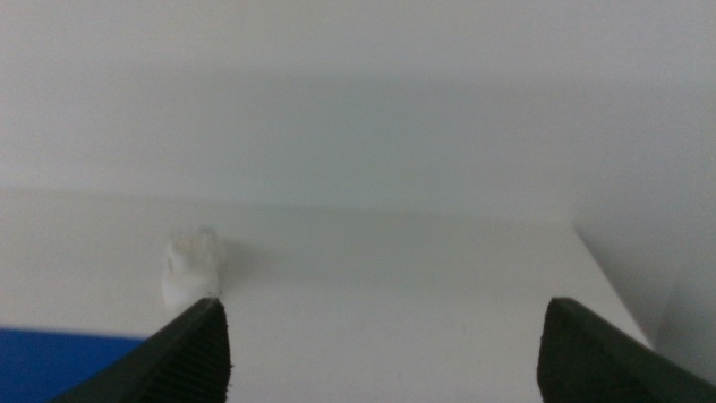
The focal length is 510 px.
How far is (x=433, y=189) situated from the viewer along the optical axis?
0.653 metres

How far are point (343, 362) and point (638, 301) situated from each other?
0.486m

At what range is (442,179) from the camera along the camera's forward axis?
64.7 cm

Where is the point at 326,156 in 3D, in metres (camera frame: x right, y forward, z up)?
(-0.039, 0.647, 0.057)

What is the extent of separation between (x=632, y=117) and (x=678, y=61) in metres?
0.073

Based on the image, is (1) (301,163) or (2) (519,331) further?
(1) (301,163)

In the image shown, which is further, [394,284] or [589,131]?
[589,131]

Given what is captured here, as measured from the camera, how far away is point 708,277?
62.4 centimetres

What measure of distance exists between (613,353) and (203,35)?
0.600 meters

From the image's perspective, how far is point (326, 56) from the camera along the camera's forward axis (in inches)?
23.55

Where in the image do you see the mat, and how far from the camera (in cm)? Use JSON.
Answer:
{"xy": [64, 359], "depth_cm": 38.5}

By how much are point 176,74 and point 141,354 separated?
59.1 cm

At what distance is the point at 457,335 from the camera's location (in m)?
0.436

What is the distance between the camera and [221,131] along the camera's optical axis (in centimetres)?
64.6

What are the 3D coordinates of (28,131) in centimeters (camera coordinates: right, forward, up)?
(-42.9, 66.4, 9.1)

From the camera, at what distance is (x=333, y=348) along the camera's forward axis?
16.25 inches

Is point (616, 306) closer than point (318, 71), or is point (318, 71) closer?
point (616, 306)

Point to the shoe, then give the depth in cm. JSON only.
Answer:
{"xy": [190, 266], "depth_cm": 46.6}

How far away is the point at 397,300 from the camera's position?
480mm
